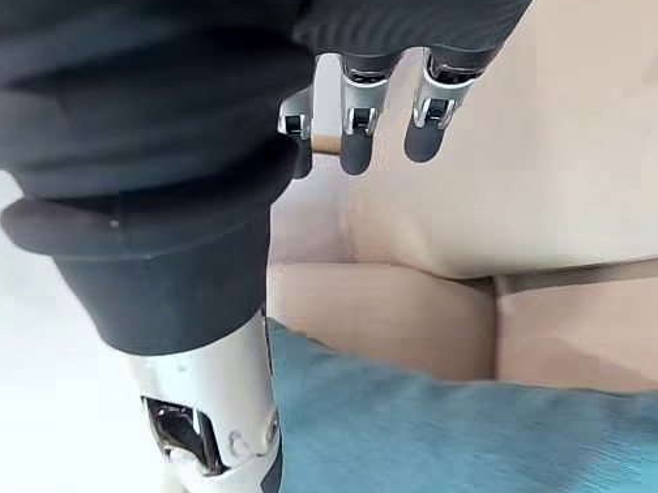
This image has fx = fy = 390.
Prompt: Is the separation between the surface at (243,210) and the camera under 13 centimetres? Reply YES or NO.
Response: YES.

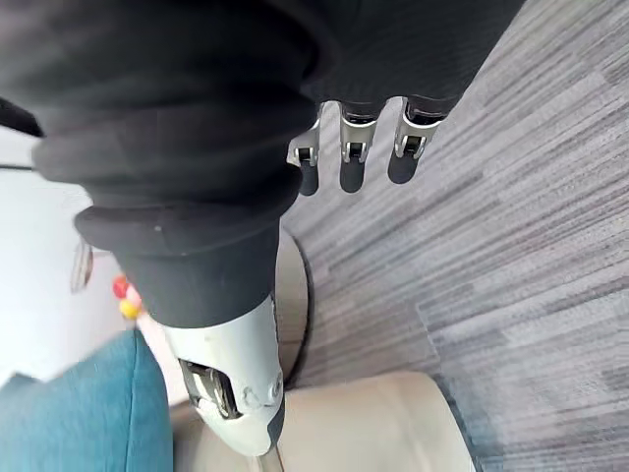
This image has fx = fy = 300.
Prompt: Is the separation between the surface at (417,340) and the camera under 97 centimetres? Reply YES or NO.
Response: YES.

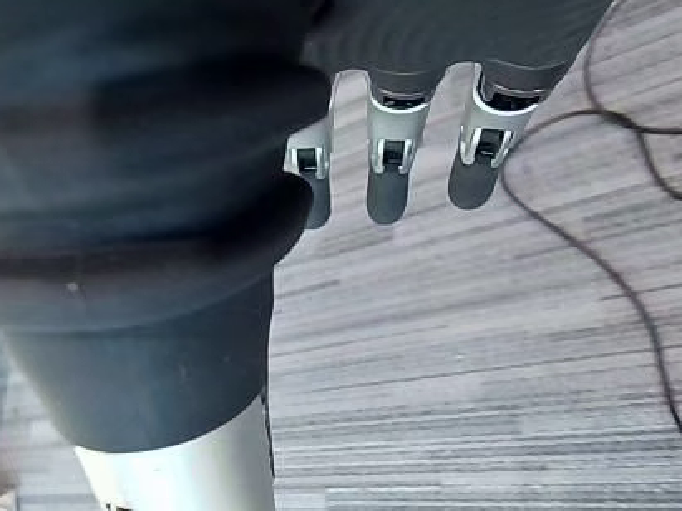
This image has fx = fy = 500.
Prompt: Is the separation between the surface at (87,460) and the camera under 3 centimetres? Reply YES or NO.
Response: NO.

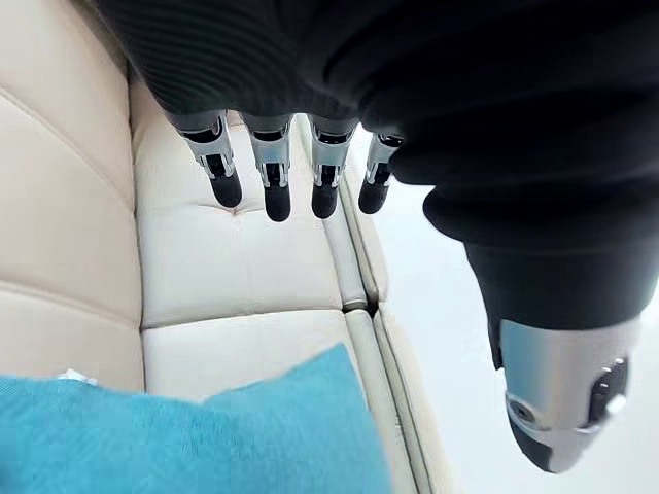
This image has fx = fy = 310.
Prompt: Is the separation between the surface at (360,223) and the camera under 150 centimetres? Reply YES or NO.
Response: YES.

